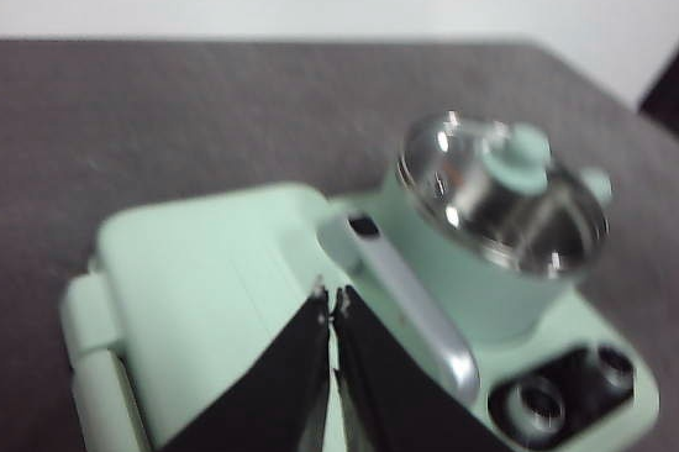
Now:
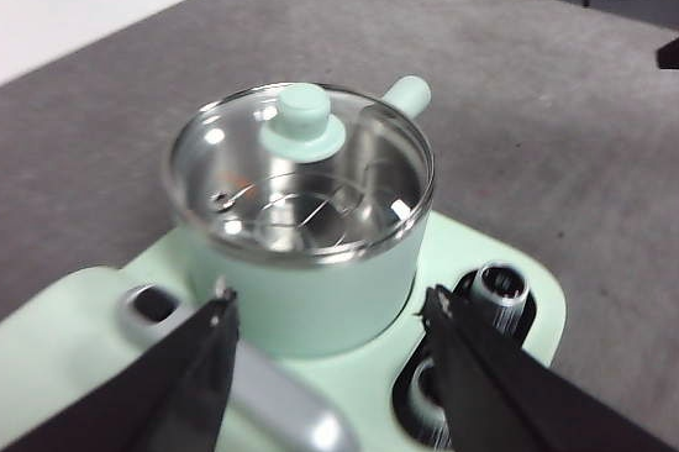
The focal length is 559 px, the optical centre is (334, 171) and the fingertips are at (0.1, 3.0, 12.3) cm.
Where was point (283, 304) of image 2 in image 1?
[445, 273]
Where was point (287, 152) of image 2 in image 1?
[499, 175]
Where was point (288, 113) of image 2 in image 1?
[515, 146]
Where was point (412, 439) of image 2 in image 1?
[498, 427]
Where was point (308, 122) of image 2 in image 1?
[528, 160]
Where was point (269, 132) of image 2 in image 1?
[490, 155]
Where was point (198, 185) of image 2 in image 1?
[418, 165]
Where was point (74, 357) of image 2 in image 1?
[287, 235]
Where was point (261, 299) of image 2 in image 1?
[432, 261]
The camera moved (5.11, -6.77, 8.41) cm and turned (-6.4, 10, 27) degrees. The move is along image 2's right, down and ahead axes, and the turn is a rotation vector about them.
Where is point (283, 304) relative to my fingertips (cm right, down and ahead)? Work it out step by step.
Same point in image 1: (445, 273)
Lens distortion: small
Without the rotation = (445, 273) rotated by (6.4, -10, -27) degrees = (367, 173)
Shift in y = 173 - 304 = -131 px
Pixels from centre = 173 - 171 = 2 px
Depth = (focal length × move down - pixels from centre × move ahead) / shift = (559 × (-6.77) - 2 × 8.41) / (-131) = (-3784.43 - 16.82) / (-131) = -3801.25 / (-131) = 29.0 cm
Right of the camera = (x - centre x) × depth / focal length = (283 - 334) × 29.0 / 559 = -2.6 cm
Down from the camera = (y - centre y) × depth / focal length = (304 - 171) × 29.0 / 559 = 6.9 cm
Offset = (right, down, depth) - fingertips = (-2.6, 6.9, 29.0) - (0.1, 3.0, 12.3) = (-2.7, 3.9, 16.7) cm
Between the fingers? no
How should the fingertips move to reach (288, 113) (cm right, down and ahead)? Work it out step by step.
Same point in image 1: (515, 146)
Lens distortion: small
Without the rotation = (515, 146) rotated by (6.4, -10, -27) degrees = (373, 31)
Shift in x = 373 - 288 = 85 px
Pixels from centre = 373 - 334 = 39 px
Depth = (focal length × move right - pixels from centre × move ahead) / shift = (559 × 5.11 - 39 × 8.41) / 85 = (2856.49 - 327.99) / 85 = 2528.5 / 85 = 29.7 cm
Right of the camera = (x - centre x) × depth / focal length = (288 - 334) × 29.7 / 559 = -2.4 cm
Down from the camera = (y - centre y) × depth / focal length = (113 - 171) × 29.7 / 559 = -3.1 cm
Offset = (right, down, depth) - fingertips = (-2.4, -3.1, 29.7) - (0.1, 3.0, 12.3) = (-2.5, -6.1, 17.4) cm
Between the fingers? no
